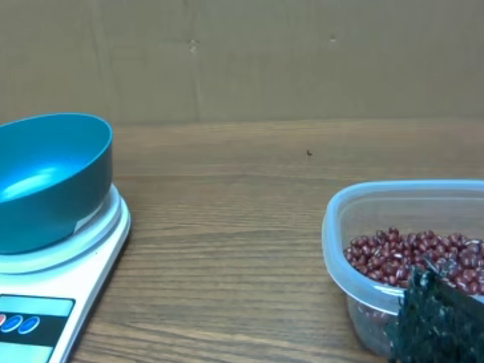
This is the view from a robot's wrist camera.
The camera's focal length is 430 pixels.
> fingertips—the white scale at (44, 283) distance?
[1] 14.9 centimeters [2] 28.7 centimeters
2
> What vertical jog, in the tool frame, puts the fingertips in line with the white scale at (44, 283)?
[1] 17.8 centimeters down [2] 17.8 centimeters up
1
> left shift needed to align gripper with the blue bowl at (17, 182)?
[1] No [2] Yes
2
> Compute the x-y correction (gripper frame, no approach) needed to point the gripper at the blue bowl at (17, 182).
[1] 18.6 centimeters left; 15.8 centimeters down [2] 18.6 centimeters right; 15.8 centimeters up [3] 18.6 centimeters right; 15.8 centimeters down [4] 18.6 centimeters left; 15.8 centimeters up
1
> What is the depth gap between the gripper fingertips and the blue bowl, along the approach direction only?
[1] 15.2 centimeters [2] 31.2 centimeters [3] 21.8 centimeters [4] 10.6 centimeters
2
